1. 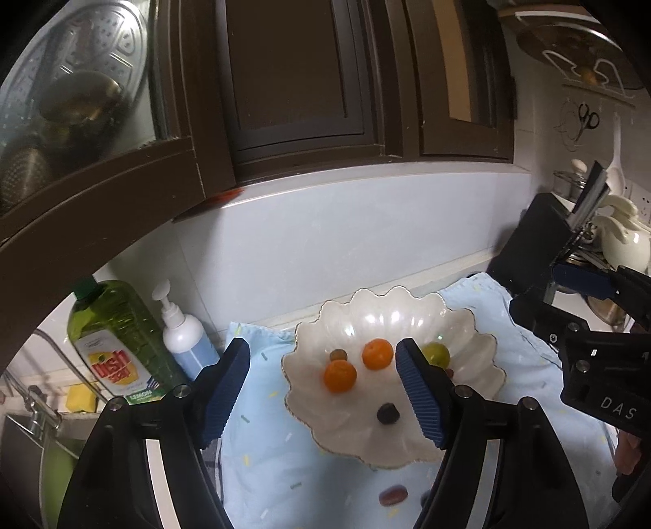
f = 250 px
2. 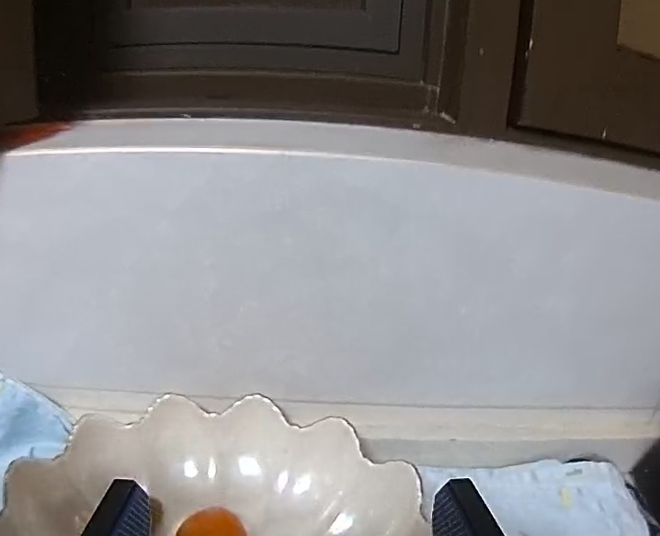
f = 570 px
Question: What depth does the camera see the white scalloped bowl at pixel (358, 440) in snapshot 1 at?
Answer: The distance from the camera to the white scalloped bowl at pixel (358, 440) in snapshot 1 is 9.6 inches.

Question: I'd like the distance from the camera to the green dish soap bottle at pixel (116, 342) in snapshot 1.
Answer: From the lens, the green dish soap bottle at pixel (116, 342) in snapshot 1 is about 7.7 inches away.

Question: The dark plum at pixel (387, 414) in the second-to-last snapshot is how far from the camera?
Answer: The z-distance from the camera to the dark plum at pixel (387, 414) in the second-to-last snapshot is 10.3 inches.

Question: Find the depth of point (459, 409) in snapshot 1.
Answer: Looking through the camera, point (459, 409) in snapshot 1 is about 2.6 inches away.

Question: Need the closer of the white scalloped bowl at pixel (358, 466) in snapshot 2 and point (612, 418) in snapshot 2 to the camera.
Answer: Measured from the camera, the closer of the white scalloped bowl at pixel (358, 466) in snapshot 2 and point (612, 418) in snapshot 2 is the white scalloped bowl at pixel (358, 466) in snapshot 2.

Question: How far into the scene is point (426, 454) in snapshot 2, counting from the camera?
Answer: The depth of point (426, 454) in snapshot 2 is 16.6 inches.

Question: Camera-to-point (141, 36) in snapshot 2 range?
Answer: The camera sees point (141, 36) in snapshot 2 at a depth of 17.3 inches.

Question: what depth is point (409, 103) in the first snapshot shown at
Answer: Point (409, 103) in the first snapshot shown lies at roughly 13.4 inches from the camera.

